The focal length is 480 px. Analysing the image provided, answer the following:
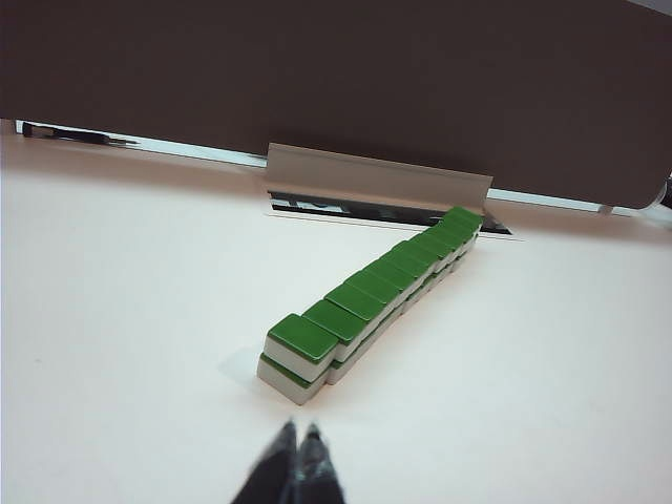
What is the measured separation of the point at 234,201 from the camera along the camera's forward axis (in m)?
0.598

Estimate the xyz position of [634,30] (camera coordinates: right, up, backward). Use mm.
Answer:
(437, 336, -720)

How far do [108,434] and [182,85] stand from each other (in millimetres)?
455

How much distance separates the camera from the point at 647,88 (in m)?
0.789

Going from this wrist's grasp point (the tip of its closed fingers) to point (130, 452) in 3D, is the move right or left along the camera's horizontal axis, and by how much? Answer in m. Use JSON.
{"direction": "left", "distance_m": 0.116}

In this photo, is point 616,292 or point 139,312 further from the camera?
point 616,292

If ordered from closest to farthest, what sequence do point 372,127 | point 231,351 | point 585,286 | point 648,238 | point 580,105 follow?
point 231,351 < point 585,286 < point 372,127 < point 580,105 < point 648,238

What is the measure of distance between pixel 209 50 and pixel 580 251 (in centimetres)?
60.9

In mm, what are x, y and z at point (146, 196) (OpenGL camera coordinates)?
(-228, 65, -549)

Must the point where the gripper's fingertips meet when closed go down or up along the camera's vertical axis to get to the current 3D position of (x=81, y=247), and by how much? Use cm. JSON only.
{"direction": "up", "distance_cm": 4.3}

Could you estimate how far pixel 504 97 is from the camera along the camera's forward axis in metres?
0.731

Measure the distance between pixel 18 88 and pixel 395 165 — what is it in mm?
492

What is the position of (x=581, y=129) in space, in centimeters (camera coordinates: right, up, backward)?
(39.6, 20.7, -80.4)

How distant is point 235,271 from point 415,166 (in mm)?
377

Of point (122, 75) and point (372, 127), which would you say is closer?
point (122, 75)

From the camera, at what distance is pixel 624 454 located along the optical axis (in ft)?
1.259

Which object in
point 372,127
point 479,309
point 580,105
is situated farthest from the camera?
point 580,105

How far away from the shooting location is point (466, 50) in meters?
0.671

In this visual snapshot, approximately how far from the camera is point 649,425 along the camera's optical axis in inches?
16.65

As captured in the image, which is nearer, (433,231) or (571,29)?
(433,231)

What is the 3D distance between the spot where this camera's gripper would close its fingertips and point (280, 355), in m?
0.246

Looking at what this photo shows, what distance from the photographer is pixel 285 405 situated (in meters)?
0.339

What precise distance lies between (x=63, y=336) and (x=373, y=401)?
0.757 feet

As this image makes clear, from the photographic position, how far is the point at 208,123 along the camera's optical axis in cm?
64.2

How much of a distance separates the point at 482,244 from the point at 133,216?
454mm

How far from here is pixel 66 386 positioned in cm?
30.8

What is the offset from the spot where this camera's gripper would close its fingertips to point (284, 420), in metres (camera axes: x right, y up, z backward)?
(-0.033, -0.077, -0.233)
